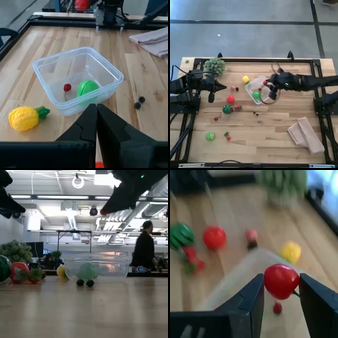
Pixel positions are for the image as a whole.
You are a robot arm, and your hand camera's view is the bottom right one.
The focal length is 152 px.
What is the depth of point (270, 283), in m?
0.103
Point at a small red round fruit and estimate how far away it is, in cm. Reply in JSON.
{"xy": [280, 281], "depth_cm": 10.0}
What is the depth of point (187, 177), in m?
0.468
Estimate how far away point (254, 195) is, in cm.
51.7
